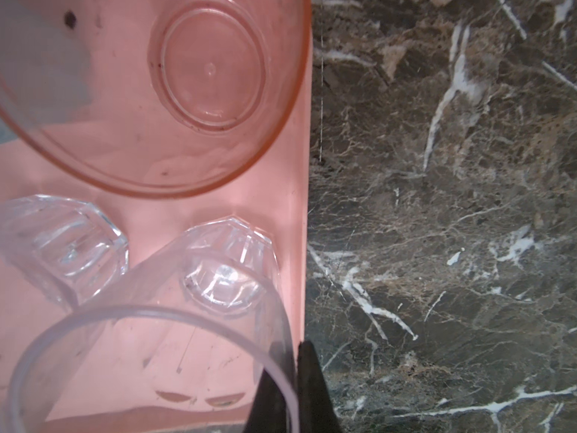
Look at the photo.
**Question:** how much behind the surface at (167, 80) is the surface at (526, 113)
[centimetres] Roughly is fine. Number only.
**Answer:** 2

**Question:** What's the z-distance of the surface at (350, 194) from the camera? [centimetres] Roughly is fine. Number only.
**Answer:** 15

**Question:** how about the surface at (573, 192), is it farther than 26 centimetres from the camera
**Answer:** no

